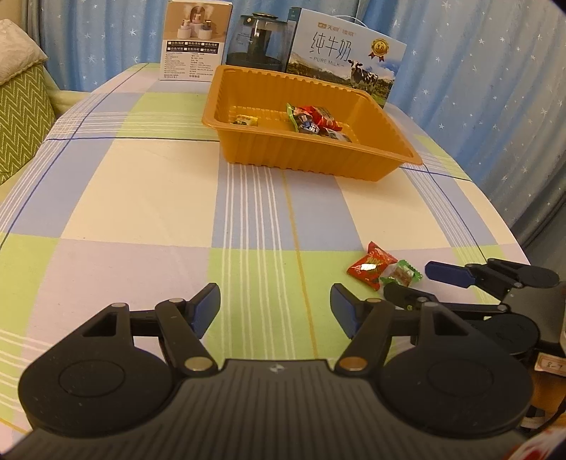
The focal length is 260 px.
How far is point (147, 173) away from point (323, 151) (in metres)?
0.199

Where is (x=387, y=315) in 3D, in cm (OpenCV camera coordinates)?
(4.0, 3.3, 8.4)

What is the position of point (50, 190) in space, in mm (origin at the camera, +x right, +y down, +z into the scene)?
(-253, -37, 213)

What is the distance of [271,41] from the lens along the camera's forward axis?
469mm

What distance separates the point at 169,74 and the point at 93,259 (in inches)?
18.10

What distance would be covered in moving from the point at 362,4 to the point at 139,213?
0.771m

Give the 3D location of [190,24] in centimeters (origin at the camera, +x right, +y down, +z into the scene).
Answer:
(-17.2, -40.2, 39.9)

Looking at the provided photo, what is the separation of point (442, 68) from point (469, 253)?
2.301 feet

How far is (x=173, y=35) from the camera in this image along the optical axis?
407mm

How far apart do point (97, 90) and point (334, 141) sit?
48.0cm

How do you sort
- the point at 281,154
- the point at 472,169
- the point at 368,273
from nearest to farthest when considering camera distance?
the point at 368,273 < the point at 281,154 < the point at 472,169

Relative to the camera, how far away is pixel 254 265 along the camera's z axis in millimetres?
217

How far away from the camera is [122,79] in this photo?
0.458 metres

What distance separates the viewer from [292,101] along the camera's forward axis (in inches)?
16.31

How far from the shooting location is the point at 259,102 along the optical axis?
1.339 feet

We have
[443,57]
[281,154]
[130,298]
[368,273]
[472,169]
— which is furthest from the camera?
[472,169]

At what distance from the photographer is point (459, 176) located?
46.2 centimetres

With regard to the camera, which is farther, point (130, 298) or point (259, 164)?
point (259, 164)

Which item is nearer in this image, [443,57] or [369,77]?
[369,77]

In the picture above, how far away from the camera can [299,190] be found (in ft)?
0.980

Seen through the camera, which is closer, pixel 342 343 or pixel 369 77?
pixel 342 343

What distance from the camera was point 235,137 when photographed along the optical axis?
0.860 ft

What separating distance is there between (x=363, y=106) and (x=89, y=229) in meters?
0.447
